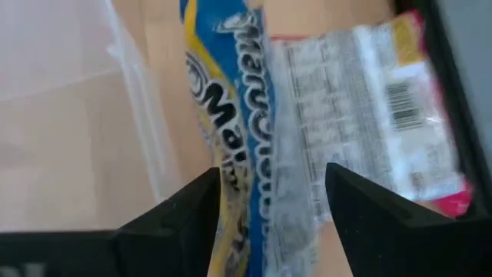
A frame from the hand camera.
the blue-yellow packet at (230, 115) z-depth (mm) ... 110
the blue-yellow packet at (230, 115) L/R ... left
